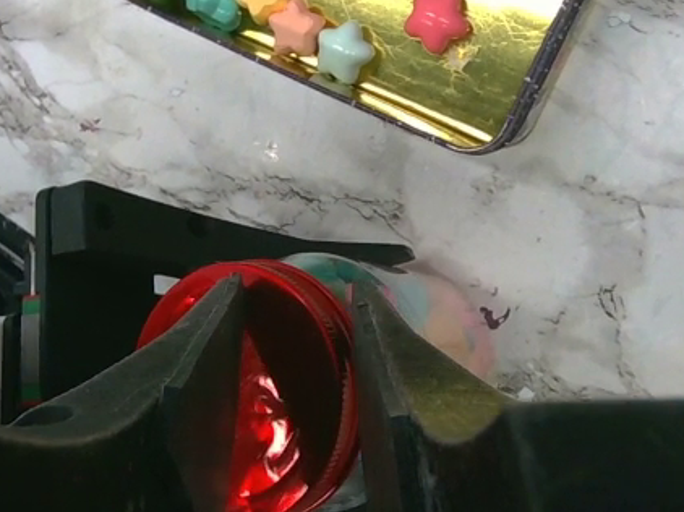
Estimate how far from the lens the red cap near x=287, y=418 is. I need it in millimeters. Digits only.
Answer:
148
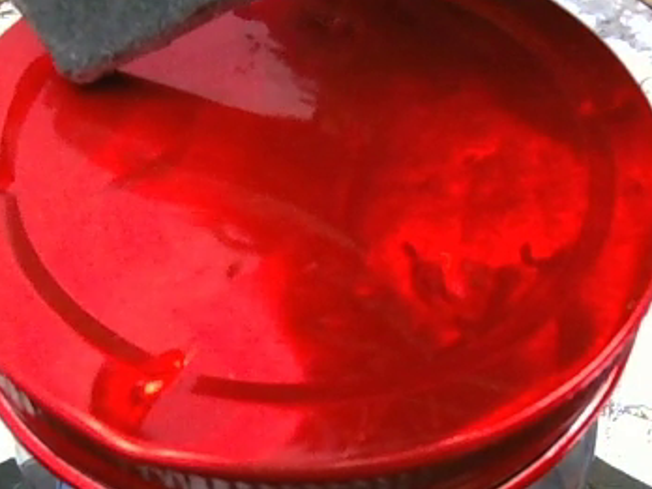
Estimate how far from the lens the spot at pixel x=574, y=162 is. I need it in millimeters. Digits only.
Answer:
62
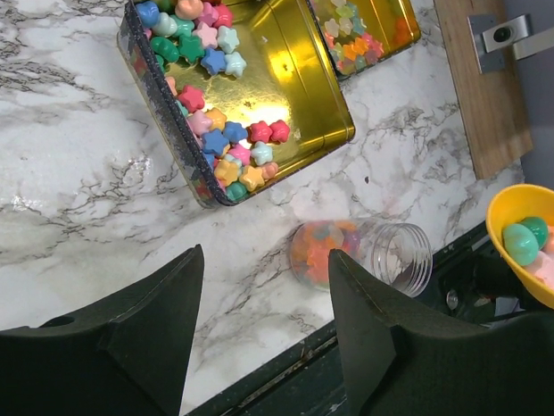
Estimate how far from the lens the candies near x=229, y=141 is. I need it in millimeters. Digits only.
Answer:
332
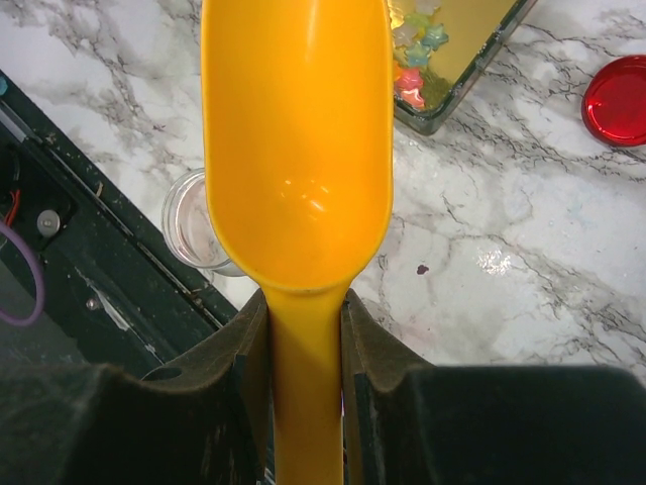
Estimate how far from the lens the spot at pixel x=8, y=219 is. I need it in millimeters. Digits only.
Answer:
430
